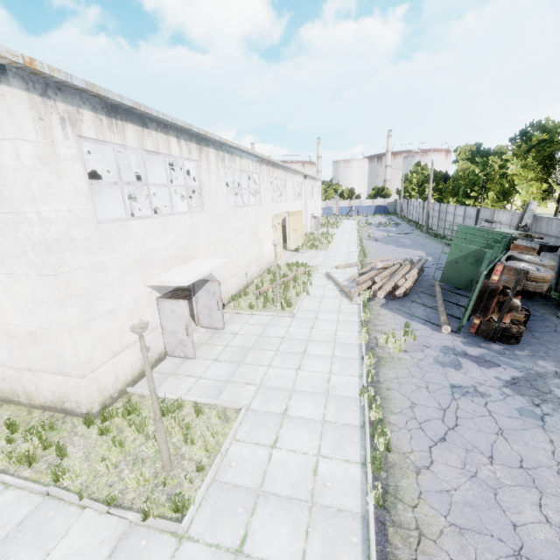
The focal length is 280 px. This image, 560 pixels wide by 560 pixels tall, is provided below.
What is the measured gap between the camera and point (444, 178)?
3669cm

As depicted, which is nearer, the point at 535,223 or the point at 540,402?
the point at 540,402

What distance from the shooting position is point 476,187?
30062mm

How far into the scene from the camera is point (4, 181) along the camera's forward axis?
5.79 meters

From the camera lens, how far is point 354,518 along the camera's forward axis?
4.85 meters

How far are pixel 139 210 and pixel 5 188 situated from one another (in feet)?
88.2

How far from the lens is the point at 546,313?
40.1ft

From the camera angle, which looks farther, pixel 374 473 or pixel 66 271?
pixel 66 271

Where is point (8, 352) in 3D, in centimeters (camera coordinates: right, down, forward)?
(-719, 191, 741)

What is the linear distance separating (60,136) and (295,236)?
2368 centimetres

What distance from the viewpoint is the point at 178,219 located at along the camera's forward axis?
10.5 meters

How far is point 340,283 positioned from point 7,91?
14.7 m

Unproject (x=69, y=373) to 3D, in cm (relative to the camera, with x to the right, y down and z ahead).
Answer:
(-528, 234, 703)

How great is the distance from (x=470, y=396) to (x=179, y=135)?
1266cm

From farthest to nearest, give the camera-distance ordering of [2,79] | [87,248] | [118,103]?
[118,103]
[87,248]
[2,79]

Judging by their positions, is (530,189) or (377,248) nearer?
(530,189)

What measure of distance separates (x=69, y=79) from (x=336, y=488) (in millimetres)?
10028

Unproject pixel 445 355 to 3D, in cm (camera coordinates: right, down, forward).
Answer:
(561, 256, 948)

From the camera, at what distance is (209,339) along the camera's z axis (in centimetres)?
1134

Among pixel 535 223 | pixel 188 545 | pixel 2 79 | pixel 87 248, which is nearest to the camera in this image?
pixel 188 545

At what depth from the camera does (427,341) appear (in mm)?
10258

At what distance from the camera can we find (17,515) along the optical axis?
16.8 feet

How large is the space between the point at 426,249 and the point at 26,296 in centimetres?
2827
